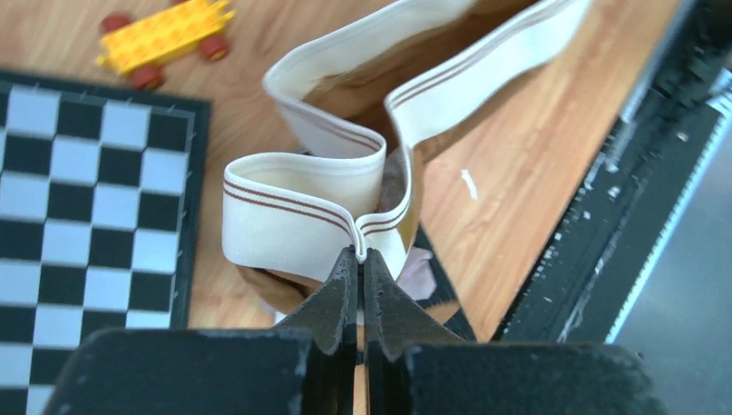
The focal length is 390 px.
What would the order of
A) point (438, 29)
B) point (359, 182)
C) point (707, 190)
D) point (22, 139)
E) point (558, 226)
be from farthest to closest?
point (707, 190) > point (558, 226) > point (22, 139) > point (438, 29) > point (359, 182)

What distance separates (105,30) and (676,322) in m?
0.674

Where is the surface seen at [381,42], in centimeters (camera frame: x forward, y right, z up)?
(18.3, 0.7, 7.7)

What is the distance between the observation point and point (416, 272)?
0.376 metres

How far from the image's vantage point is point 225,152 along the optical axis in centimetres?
37.2

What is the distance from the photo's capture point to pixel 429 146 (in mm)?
198

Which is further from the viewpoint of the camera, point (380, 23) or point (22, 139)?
point (22, 139)

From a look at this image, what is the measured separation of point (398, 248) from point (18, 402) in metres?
0.385

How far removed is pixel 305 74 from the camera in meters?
0.188

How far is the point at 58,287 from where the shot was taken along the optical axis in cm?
33.2

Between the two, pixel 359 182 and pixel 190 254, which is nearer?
pixel 359 182

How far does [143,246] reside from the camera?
34.3 centimetres

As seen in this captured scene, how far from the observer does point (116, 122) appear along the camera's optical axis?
33.6cm

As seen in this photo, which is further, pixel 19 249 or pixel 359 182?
pixel 19 249

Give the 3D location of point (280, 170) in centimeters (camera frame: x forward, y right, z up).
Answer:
(15.7, -3.4, 1.5)

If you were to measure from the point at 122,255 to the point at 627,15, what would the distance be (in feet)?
1.904

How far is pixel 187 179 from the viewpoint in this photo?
0.348 m

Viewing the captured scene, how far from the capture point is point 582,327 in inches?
17.41

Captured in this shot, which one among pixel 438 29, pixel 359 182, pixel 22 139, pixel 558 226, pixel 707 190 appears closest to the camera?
pixel 359 182

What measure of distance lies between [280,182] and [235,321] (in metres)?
0.269

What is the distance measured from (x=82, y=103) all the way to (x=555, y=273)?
0.495 meters

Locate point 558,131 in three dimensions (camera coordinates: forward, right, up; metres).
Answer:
(0.432, 0.212, 0.084)

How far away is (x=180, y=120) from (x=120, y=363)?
0.356 metres
